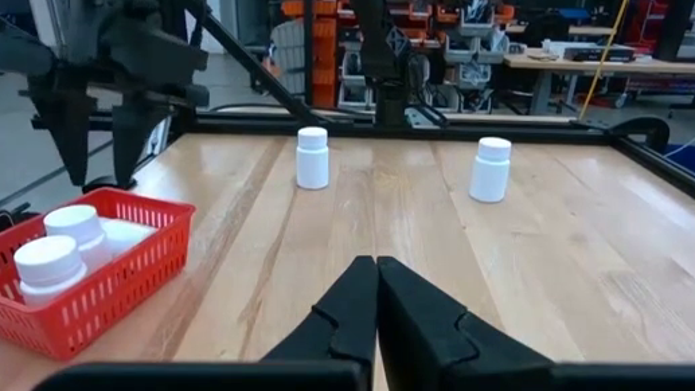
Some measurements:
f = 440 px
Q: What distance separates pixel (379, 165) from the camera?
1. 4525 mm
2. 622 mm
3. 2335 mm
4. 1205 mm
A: 2
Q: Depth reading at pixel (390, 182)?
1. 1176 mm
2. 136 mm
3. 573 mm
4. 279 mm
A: 3
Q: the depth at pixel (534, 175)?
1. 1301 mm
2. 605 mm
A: 2
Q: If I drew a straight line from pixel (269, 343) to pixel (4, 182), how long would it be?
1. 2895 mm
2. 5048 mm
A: 1
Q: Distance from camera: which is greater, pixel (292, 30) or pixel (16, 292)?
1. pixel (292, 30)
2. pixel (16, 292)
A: 1
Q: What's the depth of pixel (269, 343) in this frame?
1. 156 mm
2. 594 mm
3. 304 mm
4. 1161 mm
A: 3
